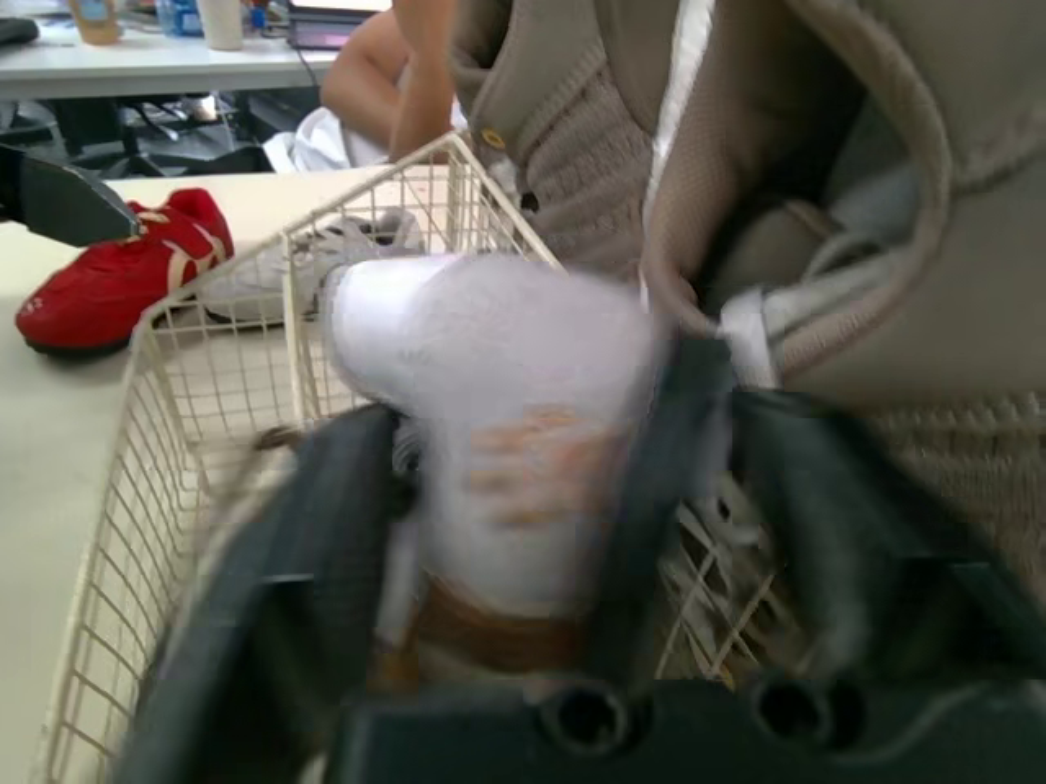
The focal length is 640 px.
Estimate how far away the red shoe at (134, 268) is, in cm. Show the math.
Actual span: about 15.5 cm
Edges: (38, 350), (213, 202)
Span in the image = sqrt((213 - 38)^2 + (350 - 202)^2) = 229 px
Depth = focal length * actual span / span in the image = 640 * 15.5 / 229 = 43.3 cm
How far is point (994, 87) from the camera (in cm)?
6.4
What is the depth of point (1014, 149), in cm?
6.5
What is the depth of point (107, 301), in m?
0.401
